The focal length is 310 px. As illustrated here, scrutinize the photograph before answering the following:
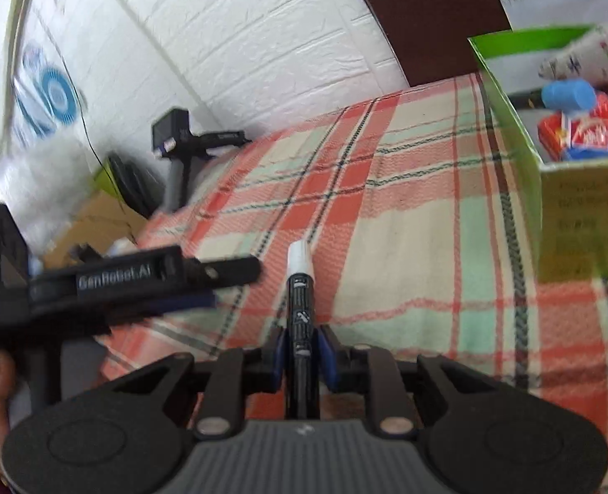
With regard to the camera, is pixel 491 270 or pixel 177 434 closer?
pixel 177 434

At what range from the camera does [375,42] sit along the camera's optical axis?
0.357 m

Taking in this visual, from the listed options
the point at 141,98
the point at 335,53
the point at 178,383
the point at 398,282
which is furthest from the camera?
the point at 141,98

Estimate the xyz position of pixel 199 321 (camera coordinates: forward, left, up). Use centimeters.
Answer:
(23.4, 8.4, -6.0)

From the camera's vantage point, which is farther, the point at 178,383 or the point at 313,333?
the point at 313,333

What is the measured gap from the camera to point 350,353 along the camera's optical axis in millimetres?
99

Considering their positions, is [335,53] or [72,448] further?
[335,53]

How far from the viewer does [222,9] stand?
376mm

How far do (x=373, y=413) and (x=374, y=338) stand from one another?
8.8 cm

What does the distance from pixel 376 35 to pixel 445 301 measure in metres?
0.387

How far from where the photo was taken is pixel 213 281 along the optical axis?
0.146 metres

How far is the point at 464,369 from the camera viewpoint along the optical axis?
0.074m

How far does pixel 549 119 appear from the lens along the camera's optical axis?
12.0 centimetres

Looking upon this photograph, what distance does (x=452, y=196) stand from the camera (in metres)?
0.181

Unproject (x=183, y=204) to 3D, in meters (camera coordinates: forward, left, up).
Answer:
(0.488, 0.201, 0.073)

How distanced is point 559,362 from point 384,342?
0.084m

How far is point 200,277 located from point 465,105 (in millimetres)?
287

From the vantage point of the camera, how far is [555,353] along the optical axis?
0.088 metres

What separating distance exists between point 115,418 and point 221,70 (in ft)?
1.831

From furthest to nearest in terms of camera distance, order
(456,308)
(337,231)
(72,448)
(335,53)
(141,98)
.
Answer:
(141,98)
(335,53)
(337,231)
(456,308)
(72,448)

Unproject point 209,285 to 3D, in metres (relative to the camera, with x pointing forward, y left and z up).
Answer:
(0.145, 0.046, -0.019)

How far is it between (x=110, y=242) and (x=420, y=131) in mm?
644

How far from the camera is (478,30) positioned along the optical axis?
0.882ft
